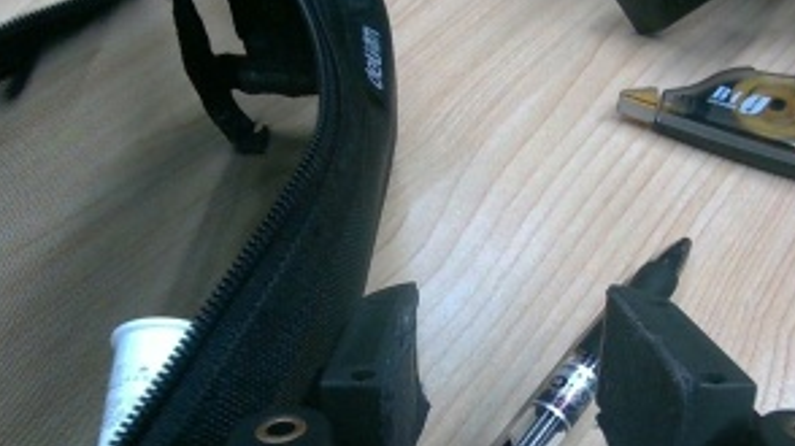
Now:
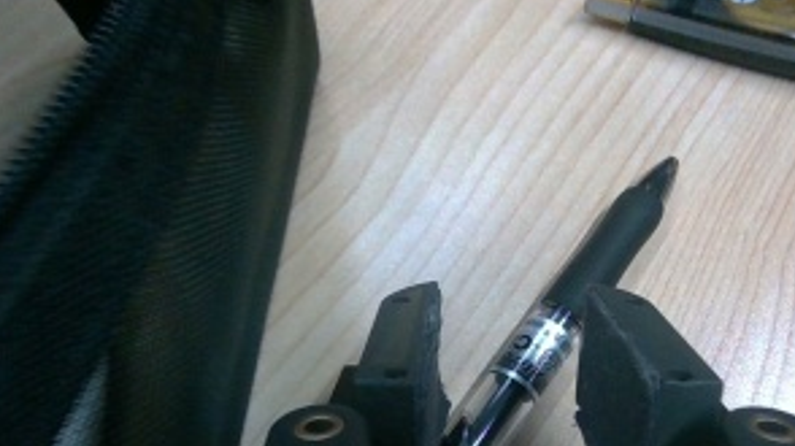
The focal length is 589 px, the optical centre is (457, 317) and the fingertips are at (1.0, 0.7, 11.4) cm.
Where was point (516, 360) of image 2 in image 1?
[553, 396]
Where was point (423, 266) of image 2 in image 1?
[476, 314]
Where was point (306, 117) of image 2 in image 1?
[386, 186]
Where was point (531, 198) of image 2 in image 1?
[567, 264]
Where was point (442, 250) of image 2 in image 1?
[492, 302]
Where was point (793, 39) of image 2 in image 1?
[790, 146]
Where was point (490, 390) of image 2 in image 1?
[531, 420]
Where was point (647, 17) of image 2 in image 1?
[669, 120]
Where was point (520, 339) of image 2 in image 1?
[557, 379]
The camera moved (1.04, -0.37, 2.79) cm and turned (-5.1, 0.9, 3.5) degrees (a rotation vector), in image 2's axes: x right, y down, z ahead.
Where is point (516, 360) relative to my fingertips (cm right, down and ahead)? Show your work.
Same point in image 1: (553, 396)
Lens distortion: small
With the camera's turn undone = (553, 396) rotated by (5.1, -0.9, -3.5) degrees = (546, 337)
Shift in x = 546 - 516 = 30 px
Pixels from centre = 546 - 457 = 89 px
Depth = (focal length * move right - pixels from centre * move ahead) / shift = (589 * 1.04 - 89 * 2.79) / 30 = (612.56 - 248.31) / 30 = 364.25 / 30 = 12.1 cm
Right of the camera = (x - centre x) * depth / focal length = (516 - 457) * 12.1 / 589 = 1.2 cm
Down from the camera = (y - centre y) * depth / focal length = (360 - 317) * 12.1 / 589 = 0.9 cm
Offset = (right, down, depth) - fingertips = (1.2, 0.9, 12.1) - (1.0, 0.7, 11.4) = (0.2, 0.2, 0.7) cm
Is that point where the fingertips would close? maybe
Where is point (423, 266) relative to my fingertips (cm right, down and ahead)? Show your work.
Same point in image 1: (476, 314)
Lens distortion: small
With the camera's turn undone = (476, 314) rotated by (5.1, -0.9, -3.5) degrees = (465, 261)
Shift in x = 465 - 423 = 42 px
Pixels from centre = 465 - 457 = 8 px
Depth = (focal length * move right - pixels from centre * move ahead) / shift = (589 * 1.04 - 8 * 2.79) / 42 = (612.56 - 22.32) / 42 = 590.24 / 42 = 14.1 cm
Right of the camera = (x - centre x) * depth / focal length = (423 - 457) * 14.1 / 589 = -0.8 cm
Down from the camera = (y - centre y) * depth / focal length = (266 - 317) * 14.1 / 589 = -1.2 cm
Offset = (right, down, depth) - fingertips = (-0.8, -1.2, 14.1) - (1.0, 0.7, 11.4) = (-1.8, -1.9, 2.7) cm
Is that point where the fingertips would close? no
